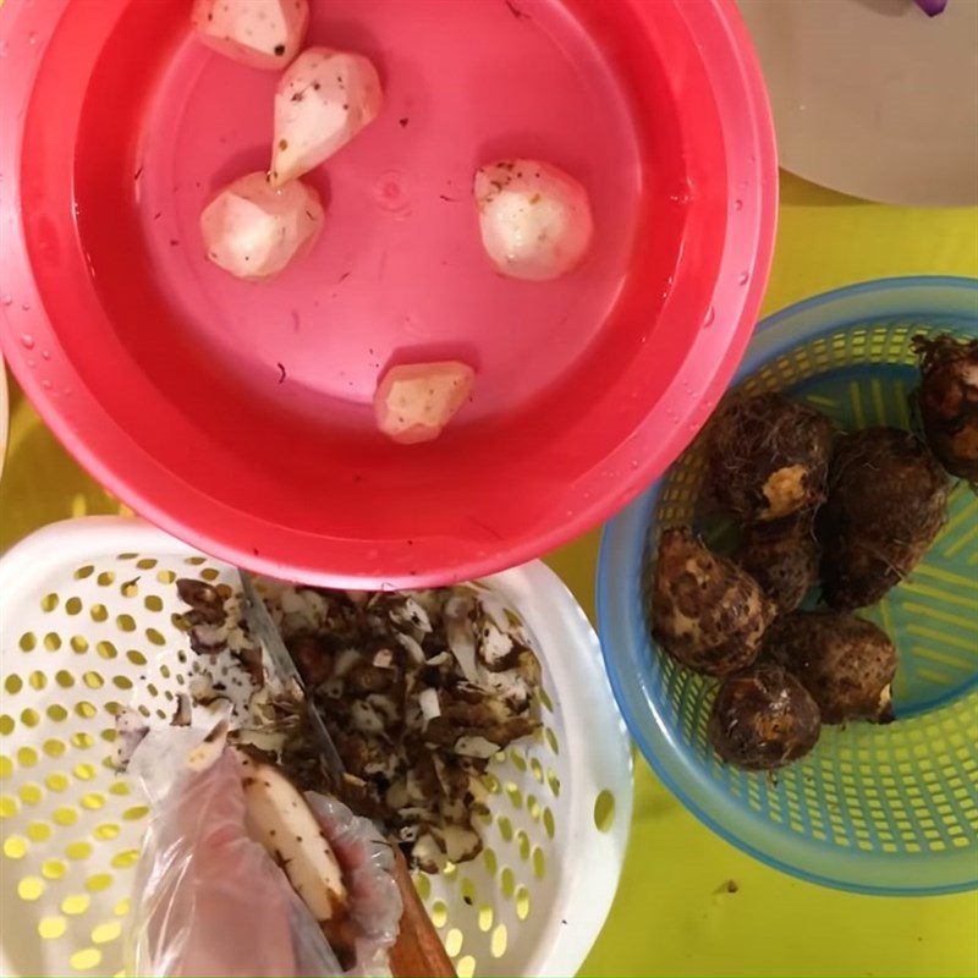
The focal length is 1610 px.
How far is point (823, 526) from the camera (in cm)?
64.7
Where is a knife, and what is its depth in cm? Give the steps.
Position in the image: (287, 674)
Edges: (238, 571), (341, 784)
Span in pixels = sqrt((341 - 238)**2 + (784 - 571)**2) = 237 px
Real span ~ 9.5 cm
Distance from the camera = focal length * real span / span in pixels = 1610 * 9.5 / 237 = 64.5 cm
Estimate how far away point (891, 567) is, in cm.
63.0
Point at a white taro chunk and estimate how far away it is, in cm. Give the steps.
Position in the image: (320, 109)
Edges: (272, 181), (358, 54)
Span in pixels = sqrt((358 - 272)**2 + (181 - 54)**2) = 153 px
Real span ~ 5.7 cm
Distance from the camera = focal length * real span / span in pixels = 1610 * 5.7 / 153 = 60.0 cm
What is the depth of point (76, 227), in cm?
59.9
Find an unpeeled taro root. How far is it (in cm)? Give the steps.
Position in the image: (878, 514)
Edges: (847, 608), (905, 432)
Span in pixels = sqrt((905 - 847)**2 + (608 - 432)**2) = 185 px
Real span ~ 7.2 cm
Distance from the camera = focal length * real span / span in pixels = 1610 * 7.2 / 185 = 62.7 cm
